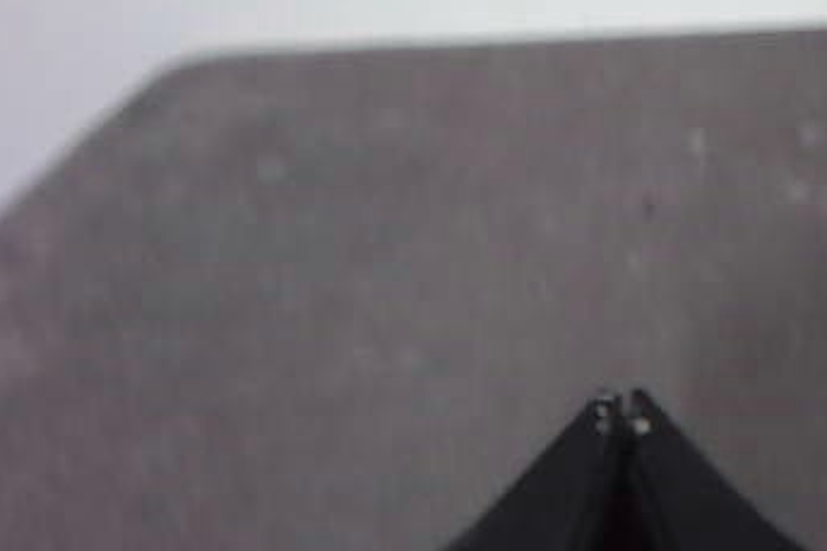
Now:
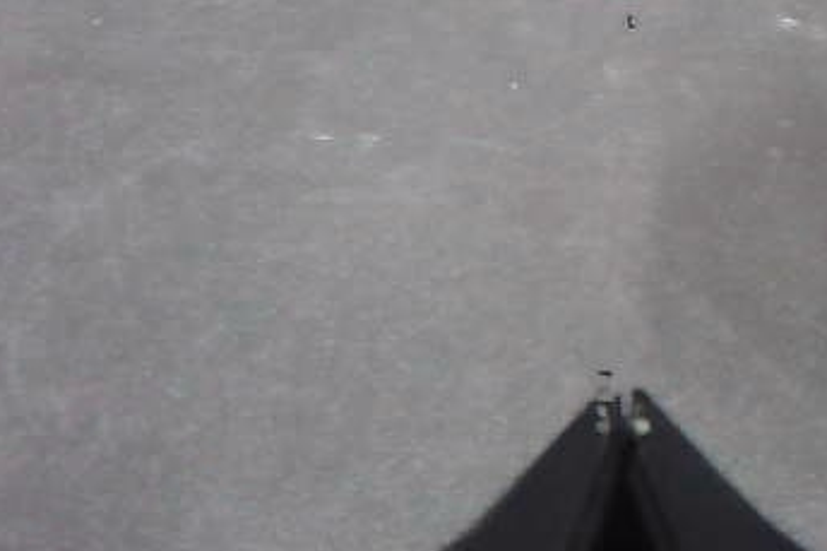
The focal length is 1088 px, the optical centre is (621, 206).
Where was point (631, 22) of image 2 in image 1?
[649, 209]
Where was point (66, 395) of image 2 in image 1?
out of view
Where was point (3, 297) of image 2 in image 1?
out of view
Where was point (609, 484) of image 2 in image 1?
on the gripper
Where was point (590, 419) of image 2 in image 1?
on the gripper
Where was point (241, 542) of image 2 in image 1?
out of view
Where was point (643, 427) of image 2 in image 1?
on the gripper
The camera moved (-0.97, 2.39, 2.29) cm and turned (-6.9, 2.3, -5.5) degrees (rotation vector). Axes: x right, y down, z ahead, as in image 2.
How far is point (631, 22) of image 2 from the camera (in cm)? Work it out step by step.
In image 1: (649, 209)
Lens distortion: small
With the camera's turn undone = (649, 209) rotated by (6.9, -2.3, 5.5) degrees = (611, 78)
Parallax in y = 78 − 22 = 56 px
Pixels from centre = 78 − 206 = -128 px
Depth = (focal length × move down − pixels from centre × move ahead) ÷ parallax = (1088 × 2.39 − (-128) × 2.29) ÷ 56 = (2600.32 − (-293.12)) ÷ 56 = 2893.44 ÷ 56 = 51.7 cm
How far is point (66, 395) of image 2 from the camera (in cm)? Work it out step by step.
In image 1: out of view, so can't triangulate
Depth by eye ≈ 29.7 cm
